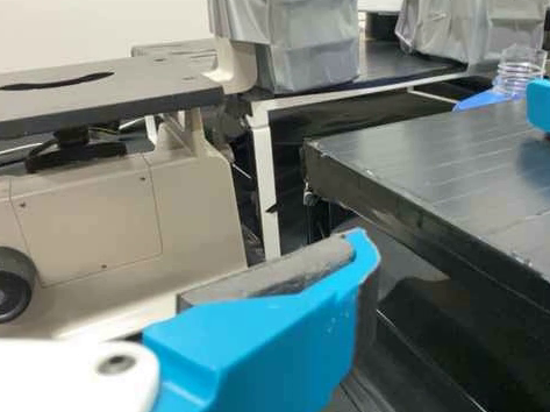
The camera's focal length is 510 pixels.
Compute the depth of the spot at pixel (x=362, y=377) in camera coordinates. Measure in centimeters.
about 31.9 centimeters
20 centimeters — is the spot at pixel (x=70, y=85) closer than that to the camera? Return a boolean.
false
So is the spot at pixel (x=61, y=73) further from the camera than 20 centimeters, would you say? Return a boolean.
true
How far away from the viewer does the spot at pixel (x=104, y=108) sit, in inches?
about 12.5 inches
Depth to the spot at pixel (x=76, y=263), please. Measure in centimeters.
about 38.3 centimeters
